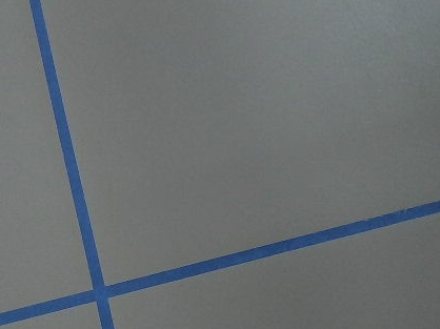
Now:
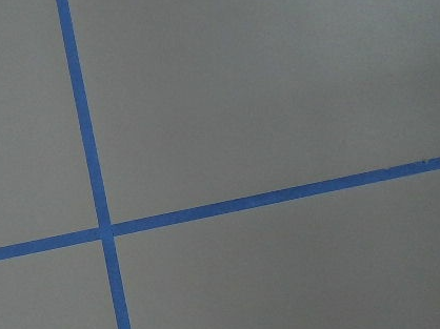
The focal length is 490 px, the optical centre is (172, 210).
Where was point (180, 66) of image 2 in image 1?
[165, 131]
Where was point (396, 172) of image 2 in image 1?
[376, 223]
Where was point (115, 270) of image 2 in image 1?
out of view
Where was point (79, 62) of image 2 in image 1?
[69, 132]
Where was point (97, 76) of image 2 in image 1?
[86, 144]
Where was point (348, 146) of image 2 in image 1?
[329, 200]
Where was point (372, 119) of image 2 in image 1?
[350, 172]
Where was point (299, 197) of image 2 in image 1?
[284, 251]
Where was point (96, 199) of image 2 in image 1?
[89, 262]
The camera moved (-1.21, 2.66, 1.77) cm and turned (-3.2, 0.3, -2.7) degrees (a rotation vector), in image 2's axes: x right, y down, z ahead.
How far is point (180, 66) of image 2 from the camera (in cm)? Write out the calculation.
Same point in image 1: (165, 131)
Lens distortion: small
Corrected for the turn = (165, 131) rotated by (3.2, -0.3, 2.7) degrees = (167, 102)
Disparity in y = 102 − 66 = 36 px
Pixels from centre = 102 − 210 = -108 px
Depth = (focal length × move down − pixels from centre × move ahead) / disparity = (490 × 2.66 − (-108) × 1.77) / 36 = (1303.4 − (-191.16)) / 36 = 1494.56 / 36 = 41.5 cm
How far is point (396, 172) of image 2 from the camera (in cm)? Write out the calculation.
Same point in image 1: (376, 223)
Lens distortion: small
Corrected for the turn = (376, 223) rotated by (3.2, -0.3, 2.7) degrees = (373, 205)
Disparity in y = 205 − 172 = 33 px
Pixels from centre = 205 − 210 = -5 px
Depth = (focal length × move down − pixels from centre × move ahead) / disparity = (490 × 2.66 − (-5) × 1.77) / 33 = (1303.4 − (-8.85)) / 33 = 1312.25 / 33 = 39.8 cm
